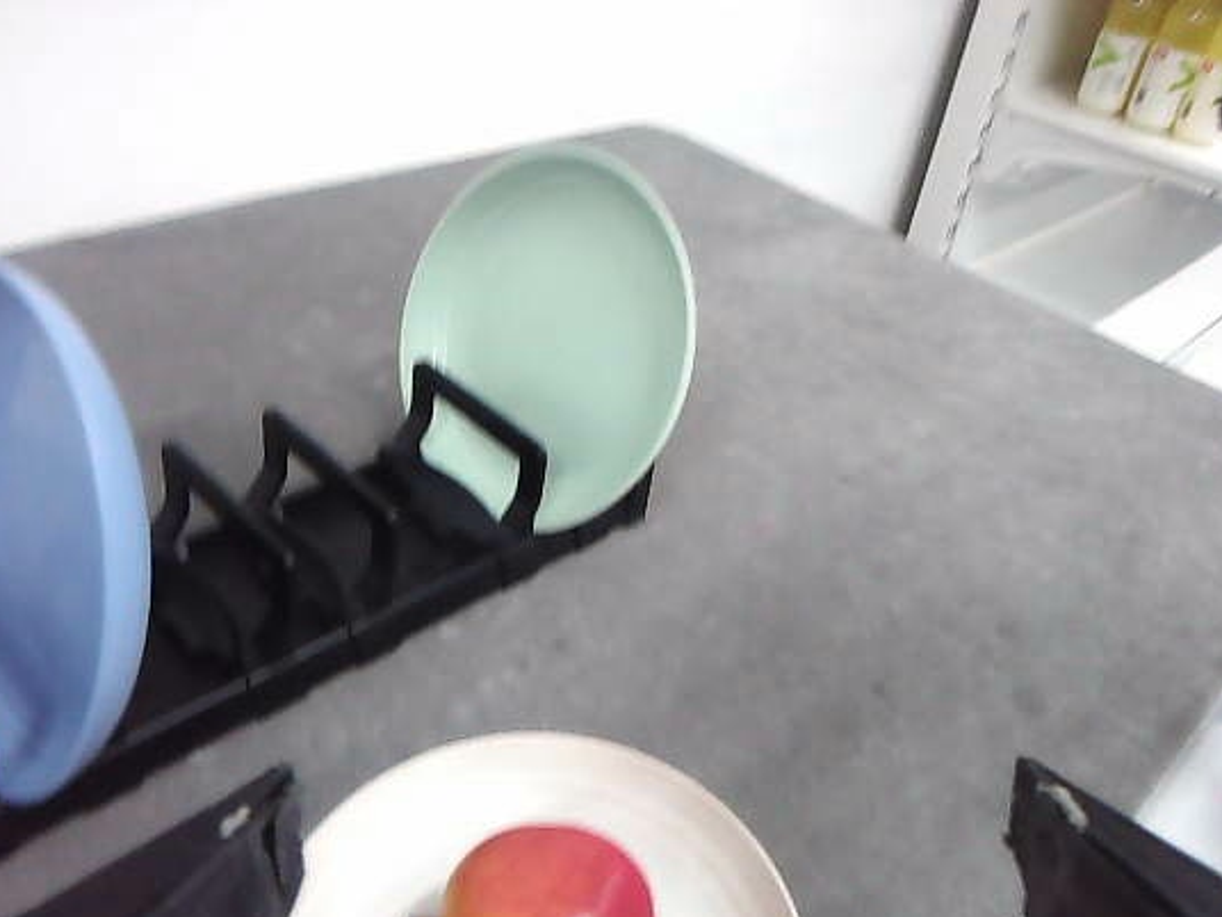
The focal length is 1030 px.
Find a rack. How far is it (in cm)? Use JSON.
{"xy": [235, 655], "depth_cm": 47.2}
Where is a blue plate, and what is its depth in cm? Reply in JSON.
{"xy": [23, 512], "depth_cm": 42.5}
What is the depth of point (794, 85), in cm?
133.8
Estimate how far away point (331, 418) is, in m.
0.658
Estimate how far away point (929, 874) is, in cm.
46.5
